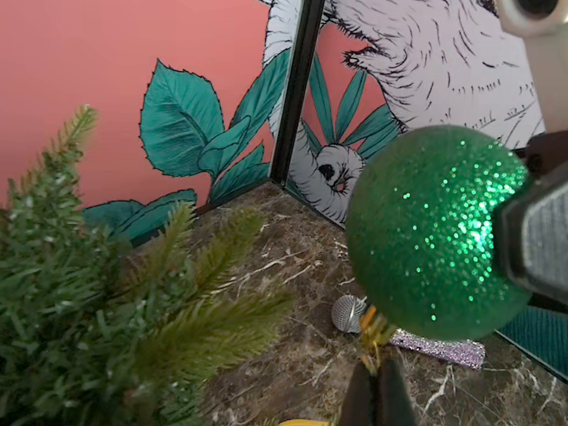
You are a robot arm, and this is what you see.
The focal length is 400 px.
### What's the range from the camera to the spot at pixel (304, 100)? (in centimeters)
Approximately 85.1 centimeters.

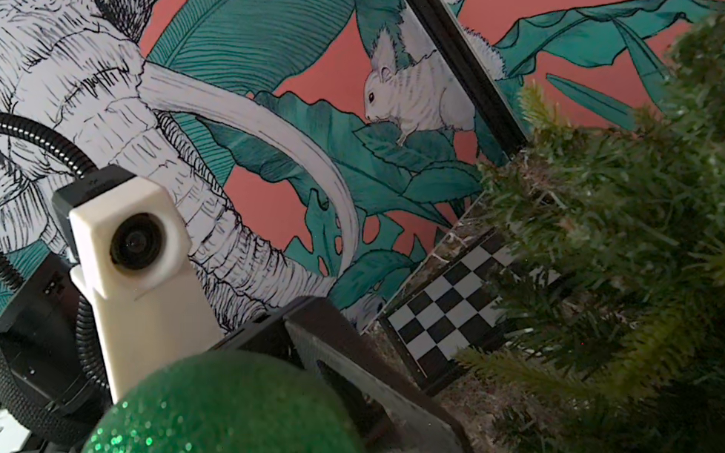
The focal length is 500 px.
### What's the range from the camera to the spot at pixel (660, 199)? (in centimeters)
Approximately 20.9 centimeters.

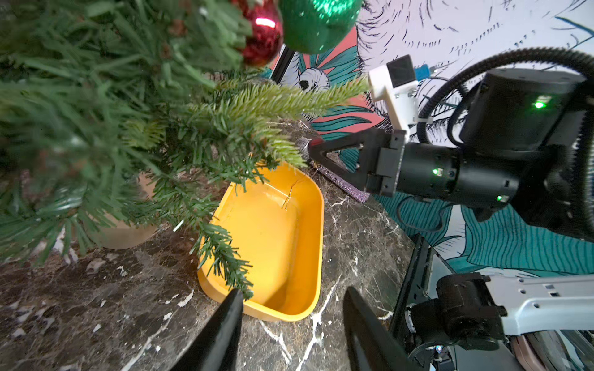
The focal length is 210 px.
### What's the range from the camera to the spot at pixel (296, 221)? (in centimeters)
Approximately 40.8 centimeters.

